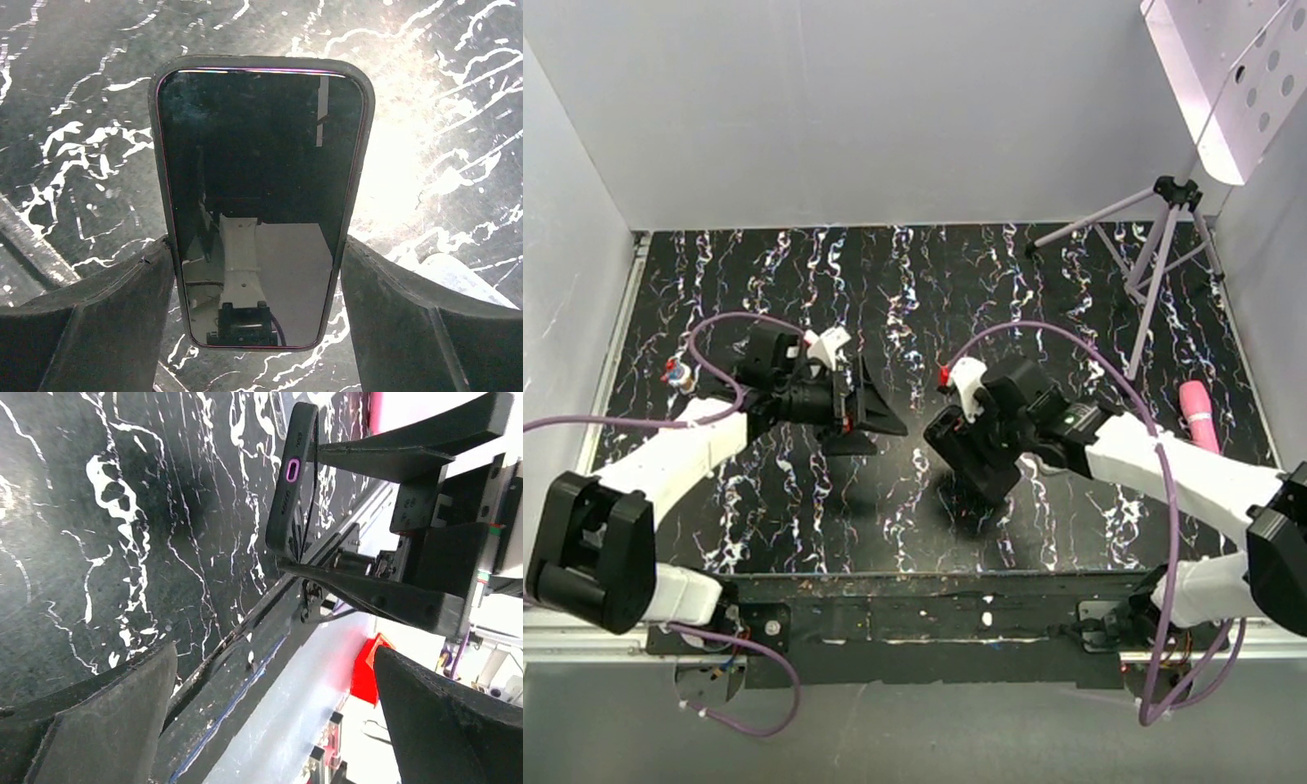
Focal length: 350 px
Estimate how much forward motion is left before the fingertips draw level with the phone case seen at (284, 517).
5.9 centimetres
State the lateral offset of the phone case seen at (284, 517) with respect to the gripper tips.
0.4 centimetres to the right
